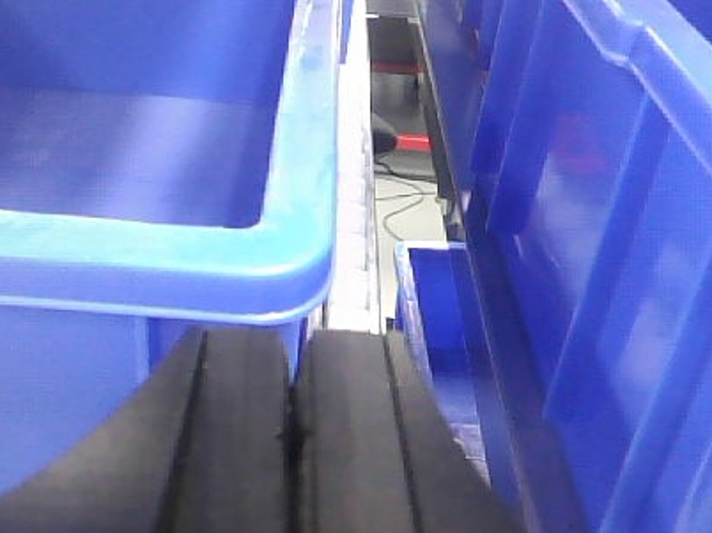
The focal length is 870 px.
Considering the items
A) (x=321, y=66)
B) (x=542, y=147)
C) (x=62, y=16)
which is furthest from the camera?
(x=62, y=16)

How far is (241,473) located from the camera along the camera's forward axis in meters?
0.088

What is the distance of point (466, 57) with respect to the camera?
0.751m

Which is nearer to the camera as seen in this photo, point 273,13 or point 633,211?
point 633,211

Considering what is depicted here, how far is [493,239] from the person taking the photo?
1.692ft

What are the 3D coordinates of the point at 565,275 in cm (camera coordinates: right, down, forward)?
(8.5, 0.3, 36.9)

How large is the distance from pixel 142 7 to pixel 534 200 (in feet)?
1.014

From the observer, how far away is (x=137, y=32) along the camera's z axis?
0.572m

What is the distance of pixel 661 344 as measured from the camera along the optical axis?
0.893 feet

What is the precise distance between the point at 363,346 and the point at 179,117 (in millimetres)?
492

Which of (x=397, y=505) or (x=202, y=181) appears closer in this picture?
(x=397, y=505)

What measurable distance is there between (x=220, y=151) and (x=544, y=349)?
258mm

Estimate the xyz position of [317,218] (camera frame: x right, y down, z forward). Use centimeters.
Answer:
(-0.9, -1.1, 20.5)

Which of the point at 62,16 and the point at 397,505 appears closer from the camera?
the point at 397,505

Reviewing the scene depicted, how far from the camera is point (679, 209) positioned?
10.28 inches

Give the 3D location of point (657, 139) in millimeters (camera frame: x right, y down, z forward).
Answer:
(92, -40, 277)

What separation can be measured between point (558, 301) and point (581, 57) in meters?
0.102

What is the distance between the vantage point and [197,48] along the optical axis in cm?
57.5

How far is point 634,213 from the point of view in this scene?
29.4 cm

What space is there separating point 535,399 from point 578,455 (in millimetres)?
50

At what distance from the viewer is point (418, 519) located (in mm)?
81

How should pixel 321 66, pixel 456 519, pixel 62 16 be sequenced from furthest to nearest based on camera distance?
1. pixel 62 16
2. pixel 321 66
3. pixel 456 519

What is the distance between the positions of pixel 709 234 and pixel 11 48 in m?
0.483
